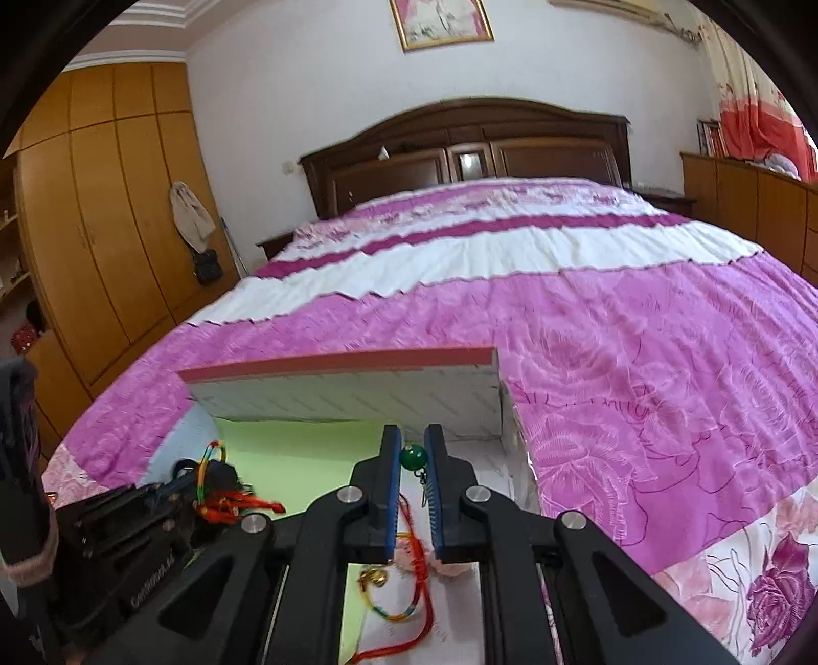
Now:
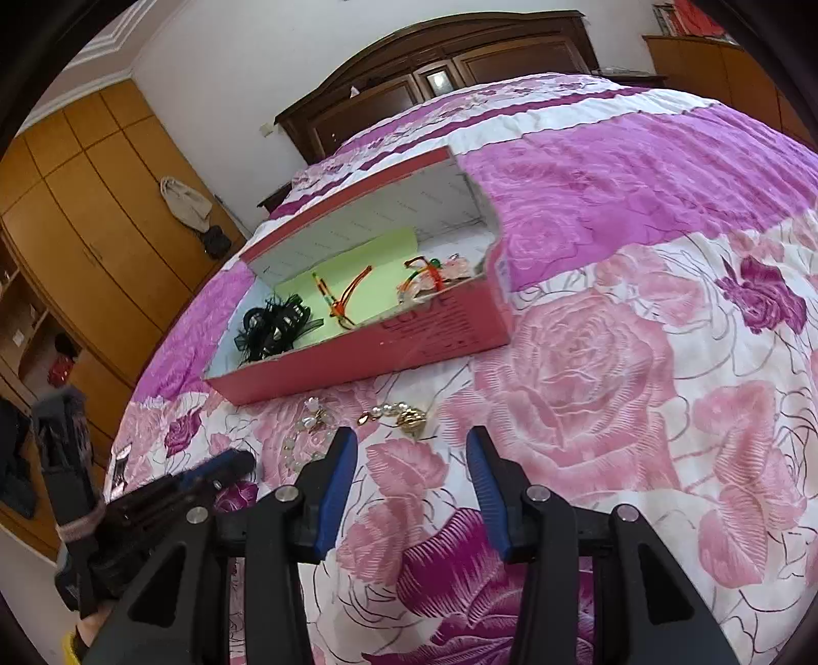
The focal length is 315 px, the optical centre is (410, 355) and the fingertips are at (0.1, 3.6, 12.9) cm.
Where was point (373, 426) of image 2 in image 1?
out of view
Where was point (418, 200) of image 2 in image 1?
[421, 400]
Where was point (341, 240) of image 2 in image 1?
[302, 408]
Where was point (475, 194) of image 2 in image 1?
[504, 410]
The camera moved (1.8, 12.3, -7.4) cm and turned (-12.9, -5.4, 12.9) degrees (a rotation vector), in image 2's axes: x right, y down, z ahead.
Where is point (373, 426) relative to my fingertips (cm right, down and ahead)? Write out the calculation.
In image 1: out of view, so can't triangulate
Depth ≈ 18.9 cm
Right of the camera ≈ -2.3 cm
Down from the camera ≈ 4.4 cm
From the fingertips = (right, down, depth) − fingertips = (-2.3, 4.4, 18.9) − (0.1, 3.6, 12.9) = (-2.4, 0.8, 6.0) cm
Would the fingertips close on that exact spot? no
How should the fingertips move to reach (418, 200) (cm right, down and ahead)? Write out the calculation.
In image 1: (421, 400)
Lens distortion: too large to triangulate
Depth ≈ 26.3 cm
Right of the camera ≈ 0.8 cm
Down from the camera ≈ -14.2 cm
From the fingertips = (right, down, depth) − fingertips = (0.8, -14.2, 26.3) − (0.1, 3.6, 12.9) = (0.7, -17.8, 13.4) cm
Would the fingertips close on that exact spot? no
